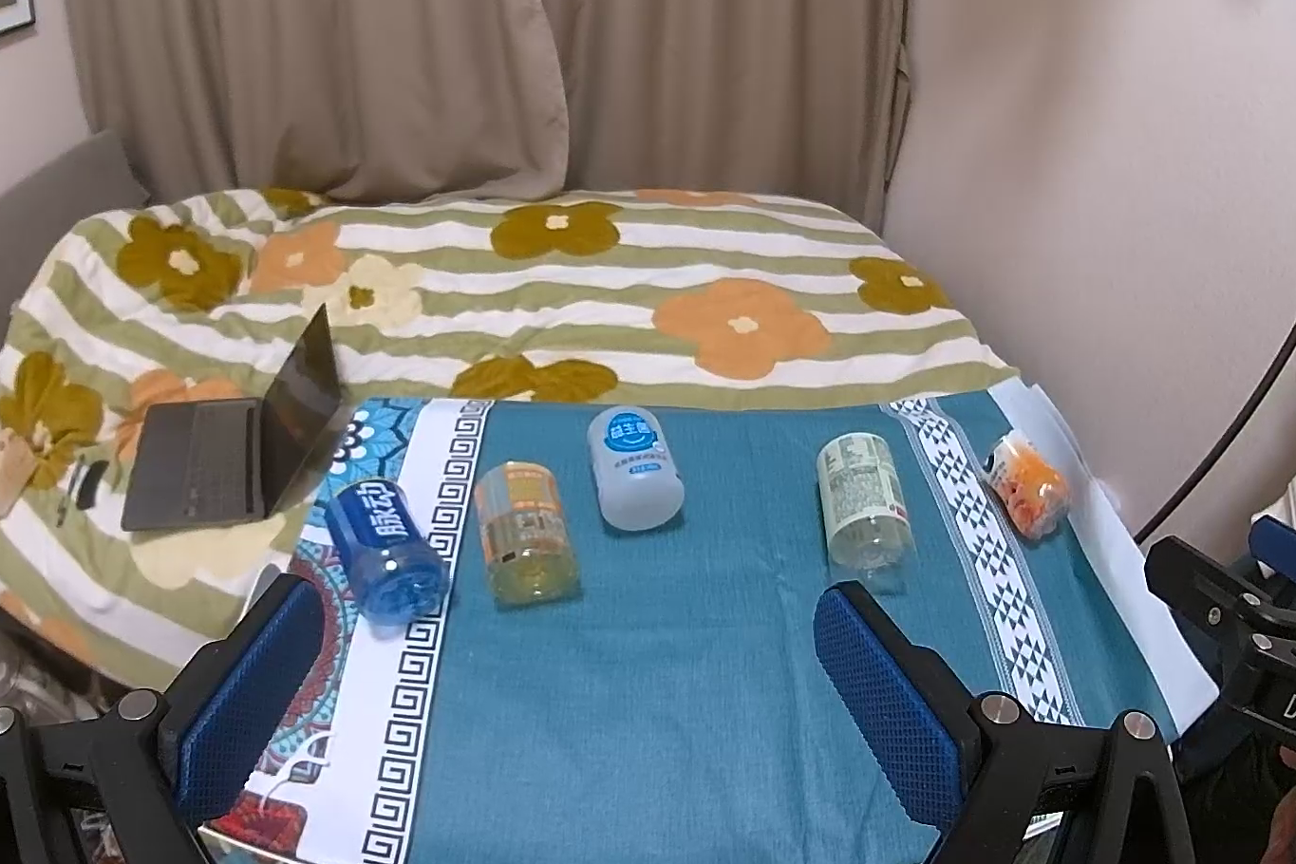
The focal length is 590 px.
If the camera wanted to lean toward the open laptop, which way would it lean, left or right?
left
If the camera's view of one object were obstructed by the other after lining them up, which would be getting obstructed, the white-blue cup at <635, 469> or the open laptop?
the open laptop
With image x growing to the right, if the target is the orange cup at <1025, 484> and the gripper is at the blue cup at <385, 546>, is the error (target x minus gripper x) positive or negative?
positive
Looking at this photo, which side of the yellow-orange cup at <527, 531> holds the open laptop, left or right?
left
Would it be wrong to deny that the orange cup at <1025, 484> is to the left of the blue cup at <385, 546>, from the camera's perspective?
no
